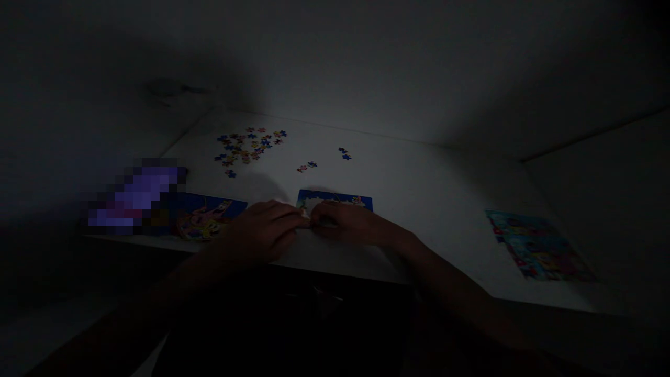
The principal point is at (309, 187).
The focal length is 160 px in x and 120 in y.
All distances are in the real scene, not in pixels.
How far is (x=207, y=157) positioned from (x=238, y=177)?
0.10 metres

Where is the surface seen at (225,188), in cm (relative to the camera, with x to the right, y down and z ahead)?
(-16.0, 0.2, 31.1)

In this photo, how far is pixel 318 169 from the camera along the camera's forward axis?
369mm

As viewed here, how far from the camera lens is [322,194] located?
33.1 centimetres

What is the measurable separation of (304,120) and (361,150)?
0.587 feet

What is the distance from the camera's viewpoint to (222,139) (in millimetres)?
385

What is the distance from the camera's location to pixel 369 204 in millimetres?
333

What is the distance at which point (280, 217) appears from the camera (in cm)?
20.0

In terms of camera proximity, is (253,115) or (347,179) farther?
(253,115)

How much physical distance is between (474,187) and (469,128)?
0.19 metres

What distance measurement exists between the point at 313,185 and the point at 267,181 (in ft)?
0.32

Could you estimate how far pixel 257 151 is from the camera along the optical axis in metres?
0.38

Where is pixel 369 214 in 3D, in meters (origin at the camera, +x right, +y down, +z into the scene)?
(0.094, 0.056, 0.256)

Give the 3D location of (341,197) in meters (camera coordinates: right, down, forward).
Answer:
(0.066, 0.025, 0.335)

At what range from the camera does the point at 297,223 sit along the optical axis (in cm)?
20.7

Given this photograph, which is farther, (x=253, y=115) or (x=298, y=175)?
(x=253, y=115)

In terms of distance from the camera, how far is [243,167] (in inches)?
13.60

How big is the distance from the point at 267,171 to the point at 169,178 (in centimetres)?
18.2

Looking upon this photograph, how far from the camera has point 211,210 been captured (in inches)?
11.20

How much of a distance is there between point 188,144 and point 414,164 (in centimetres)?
52.8
